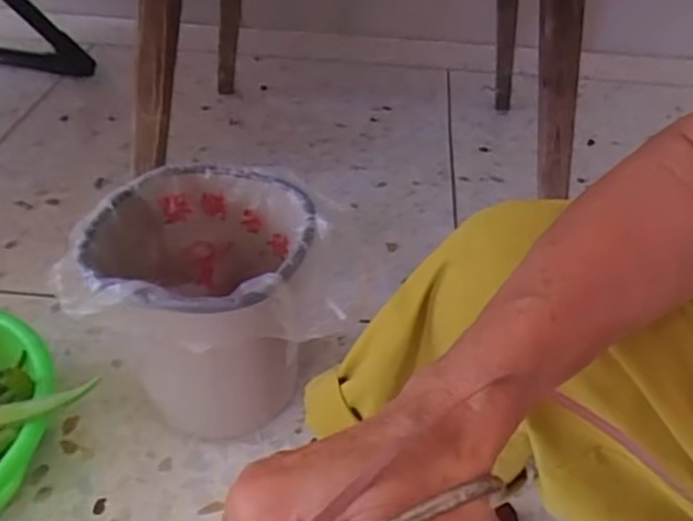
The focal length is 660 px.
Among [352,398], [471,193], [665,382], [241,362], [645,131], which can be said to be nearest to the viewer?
[665,382]

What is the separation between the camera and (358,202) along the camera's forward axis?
119.6 cm

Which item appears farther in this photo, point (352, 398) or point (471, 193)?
point (471, 193)

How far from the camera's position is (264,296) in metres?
0.64

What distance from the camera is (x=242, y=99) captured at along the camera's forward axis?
150.6 centimetres

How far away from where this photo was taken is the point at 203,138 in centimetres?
135.8

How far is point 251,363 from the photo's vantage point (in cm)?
71.3

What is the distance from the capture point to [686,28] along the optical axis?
4.789 feet

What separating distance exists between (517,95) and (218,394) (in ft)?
4.01

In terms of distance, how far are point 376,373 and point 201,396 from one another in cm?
35.4

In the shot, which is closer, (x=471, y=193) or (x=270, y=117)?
(x=471, y=193)

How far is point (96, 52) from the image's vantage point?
1621 mm

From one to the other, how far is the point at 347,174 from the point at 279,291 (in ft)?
2.17

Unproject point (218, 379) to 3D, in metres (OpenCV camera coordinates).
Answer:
(-0.137, 0.128, 0.724)

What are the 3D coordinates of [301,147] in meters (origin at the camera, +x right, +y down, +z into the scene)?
(-0.091, -0.227, 1.334)

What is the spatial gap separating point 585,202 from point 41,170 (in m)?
1.18

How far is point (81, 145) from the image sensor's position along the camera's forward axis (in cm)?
134.3

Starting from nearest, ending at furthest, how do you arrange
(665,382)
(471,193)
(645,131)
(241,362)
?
(665,382) < (241,362) < (471,193) < (645,131)

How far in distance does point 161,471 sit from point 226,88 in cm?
96.6

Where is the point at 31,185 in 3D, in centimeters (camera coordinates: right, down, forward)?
(-56.8, -13.6, 123.1)

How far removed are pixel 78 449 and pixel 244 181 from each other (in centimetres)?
37.4

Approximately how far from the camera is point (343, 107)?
144.6 cm

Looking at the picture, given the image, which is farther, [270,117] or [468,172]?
[270,117]
